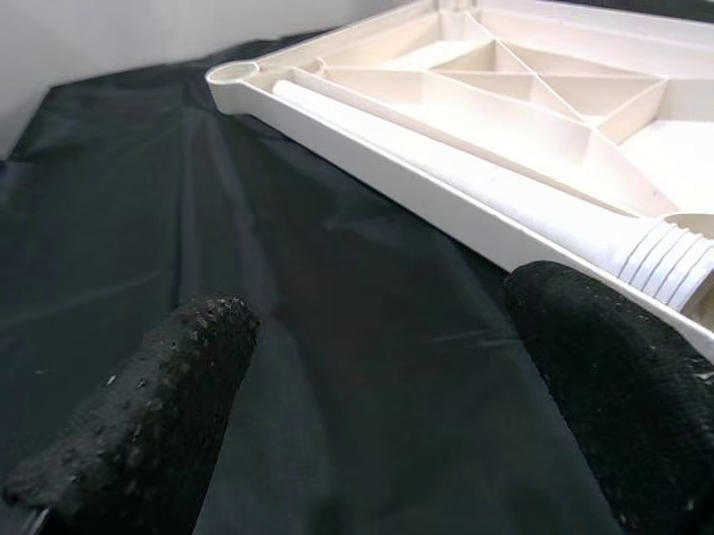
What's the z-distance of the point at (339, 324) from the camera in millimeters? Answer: 225 mm
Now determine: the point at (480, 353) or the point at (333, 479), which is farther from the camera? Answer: the point at (480, 353)
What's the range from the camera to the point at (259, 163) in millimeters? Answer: 346 mm
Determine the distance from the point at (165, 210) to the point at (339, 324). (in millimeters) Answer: 176 mm
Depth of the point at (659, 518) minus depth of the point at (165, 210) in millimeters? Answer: -261 mm
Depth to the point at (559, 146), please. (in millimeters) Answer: 279 mm
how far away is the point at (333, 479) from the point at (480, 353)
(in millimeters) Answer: 82 mm
